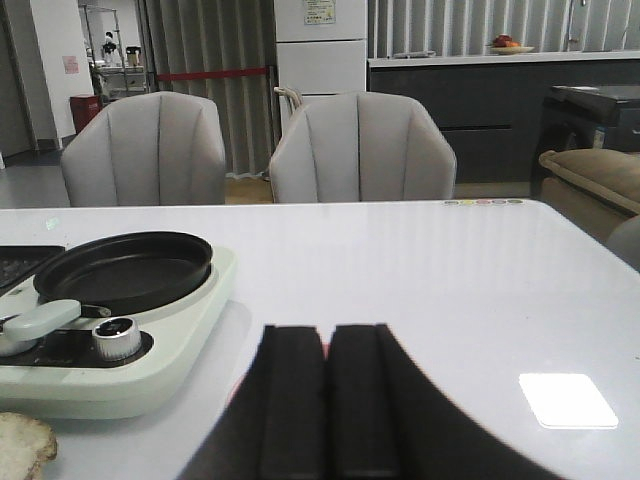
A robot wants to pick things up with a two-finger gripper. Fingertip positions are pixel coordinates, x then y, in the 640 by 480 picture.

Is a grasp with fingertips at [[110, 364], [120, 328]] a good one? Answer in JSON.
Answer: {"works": true}

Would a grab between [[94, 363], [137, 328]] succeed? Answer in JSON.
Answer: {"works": true}

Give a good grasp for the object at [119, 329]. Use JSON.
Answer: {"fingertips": [[79, 354], [154, 336]]}

